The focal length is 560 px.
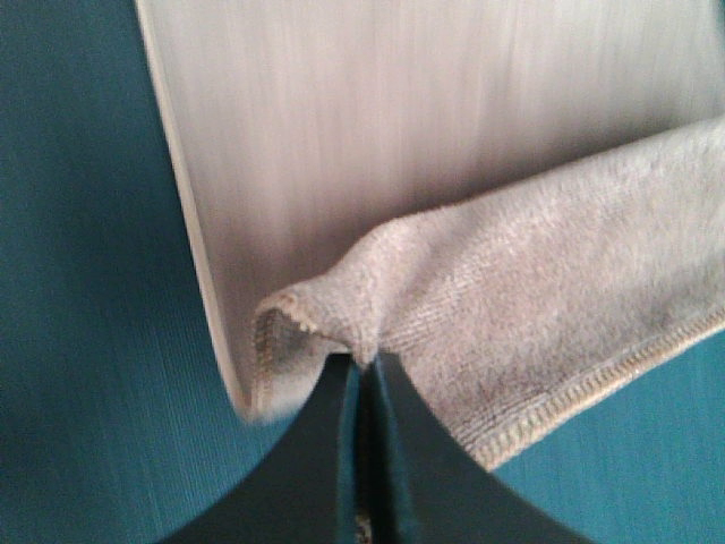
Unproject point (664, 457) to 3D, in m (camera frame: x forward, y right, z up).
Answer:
(0.307, 0.165, -0.114)

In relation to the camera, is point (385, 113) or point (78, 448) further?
point (385, 113)

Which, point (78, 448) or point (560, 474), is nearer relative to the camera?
point (78, 448)

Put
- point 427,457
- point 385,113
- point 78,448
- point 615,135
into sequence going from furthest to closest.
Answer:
point 615,135 > point 385,113 > point 78,448 > point 427,457

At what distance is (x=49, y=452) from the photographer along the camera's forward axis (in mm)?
189

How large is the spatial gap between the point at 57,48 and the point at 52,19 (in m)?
0.011

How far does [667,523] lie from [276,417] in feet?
0.751

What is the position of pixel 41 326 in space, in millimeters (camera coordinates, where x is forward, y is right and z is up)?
(193, -109, -27)

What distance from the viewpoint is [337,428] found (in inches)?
3.37

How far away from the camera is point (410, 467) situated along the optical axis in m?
0.075

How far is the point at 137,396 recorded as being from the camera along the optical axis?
0.203m

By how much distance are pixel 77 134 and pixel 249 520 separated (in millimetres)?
182

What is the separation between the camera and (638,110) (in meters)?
0.323

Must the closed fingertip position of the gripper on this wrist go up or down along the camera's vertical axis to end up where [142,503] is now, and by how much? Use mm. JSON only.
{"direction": "down", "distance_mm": 59}

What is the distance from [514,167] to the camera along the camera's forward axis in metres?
0.282

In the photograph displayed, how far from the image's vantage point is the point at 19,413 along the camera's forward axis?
0.187 meters

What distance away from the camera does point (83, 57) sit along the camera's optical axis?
0.679 ft

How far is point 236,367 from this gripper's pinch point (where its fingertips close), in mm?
108

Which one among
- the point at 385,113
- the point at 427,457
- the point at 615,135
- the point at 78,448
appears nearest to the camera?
the point at 427,457

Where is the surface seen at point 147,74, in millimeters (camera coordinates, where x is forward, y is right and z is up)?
(216, -82, 66)

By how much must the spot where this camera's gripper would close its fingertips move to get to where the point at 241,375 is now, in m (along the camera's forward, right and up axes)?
(0.096, -0.046, -0.018)

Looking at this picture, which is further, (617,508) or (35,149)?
(617,508)

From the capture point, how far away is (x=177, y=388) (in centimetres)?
20.8

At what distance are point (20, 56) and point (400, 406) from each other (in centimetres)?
18.9

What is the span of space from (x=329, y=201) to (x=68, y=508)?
0.146 metres

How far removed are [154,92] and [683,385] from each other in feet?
1.034

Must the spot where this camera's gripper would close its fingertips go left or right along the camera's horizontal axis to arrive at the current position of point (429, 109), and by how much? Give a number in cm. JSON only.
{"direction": "right", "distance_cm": 3.3}
